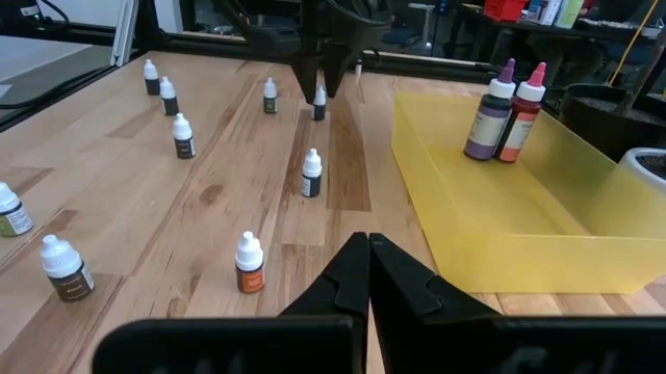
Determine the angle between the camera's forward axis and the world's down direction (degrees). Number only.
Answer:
55
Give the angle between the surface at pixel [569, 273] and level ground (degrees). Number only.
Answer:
89
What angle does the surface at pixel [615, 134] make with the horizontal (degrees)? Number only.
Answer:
88
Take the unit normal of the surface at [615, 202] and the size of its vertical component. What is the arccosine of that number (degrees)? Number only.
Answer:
88
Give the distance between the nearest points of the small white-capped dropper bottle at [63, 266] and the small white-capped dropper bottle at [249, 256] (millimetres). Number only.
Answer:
94
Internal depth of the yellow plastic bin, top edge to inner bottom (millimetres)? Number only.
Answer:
66
